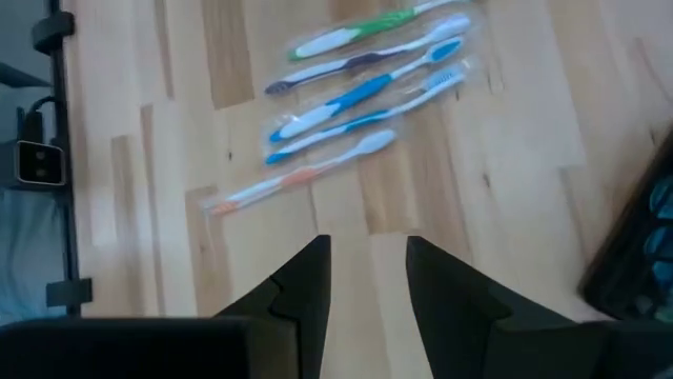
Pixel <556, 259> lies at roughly 10.1 in from the camera.
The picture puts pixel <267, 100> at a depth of 12.9 in.
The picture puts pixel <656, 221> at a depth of 9.0 in.
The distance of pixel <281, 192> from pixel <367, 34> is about 6.4 in.
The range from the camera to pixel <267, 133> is 12.8 in.
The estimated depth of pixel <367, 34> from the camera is 12.0 in.
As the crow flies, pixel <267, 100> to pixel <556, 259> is 11.1 in.
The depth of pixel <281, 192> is 12.5 in.
